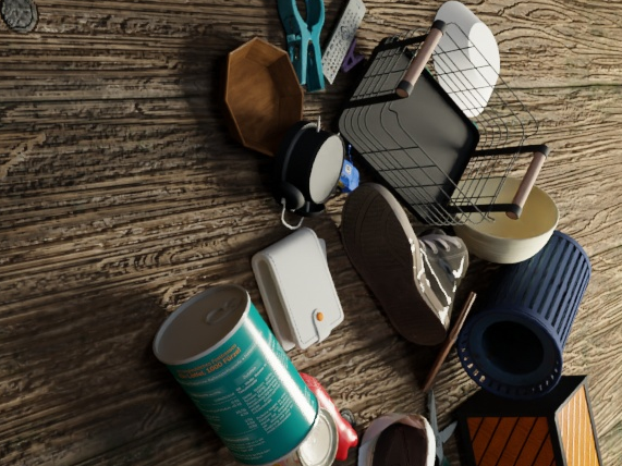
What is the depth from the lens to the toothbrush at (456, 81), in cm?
141.0
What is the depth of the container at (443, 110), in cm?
122.5
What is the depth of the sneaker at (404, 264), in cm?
121.9
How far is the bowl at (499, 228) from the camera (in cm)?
138.5
